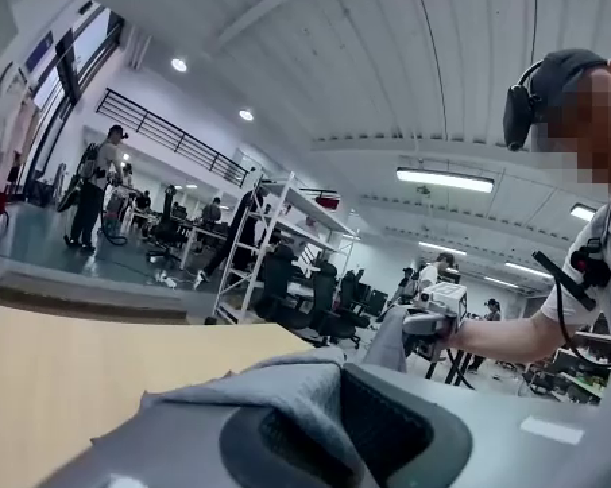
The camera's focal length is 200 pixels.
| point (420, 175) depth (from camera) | 218 centimeters |
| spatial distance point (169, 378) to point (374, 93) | 250 centimeters |
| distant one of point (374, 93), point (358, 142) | point (358, 142) |
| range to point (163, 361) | 39 centimeters |
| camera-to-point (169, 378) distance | 35 centimeters |
